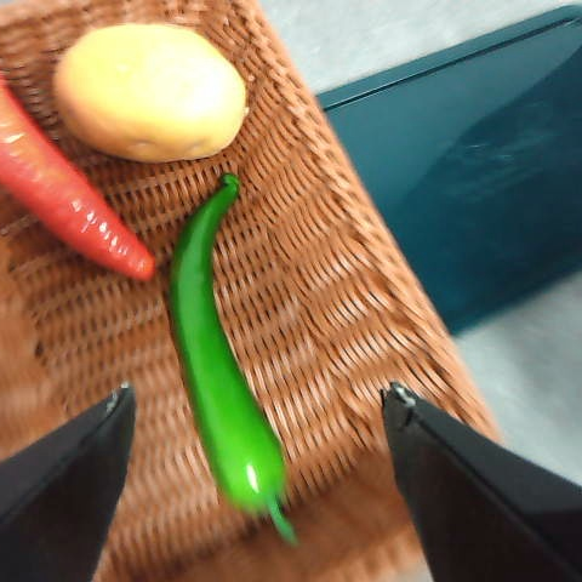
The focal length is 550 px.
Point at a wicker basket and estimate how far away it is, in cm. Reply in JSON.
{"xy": [349, 279], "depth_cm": 25.8}
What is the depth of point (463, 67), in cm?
35.7
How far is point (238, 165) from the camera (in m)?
0.30
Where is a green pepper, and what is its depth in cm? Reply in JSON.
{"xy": [217, 377], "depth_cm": 23.7}
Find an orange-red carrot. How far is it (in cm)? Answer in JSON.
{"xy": [11, 146], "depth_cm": 23.4}
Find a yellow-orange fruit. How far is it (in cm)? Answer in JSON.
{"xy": [152, 91], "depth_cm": 24.7}
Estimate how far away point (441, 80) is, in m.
0.35
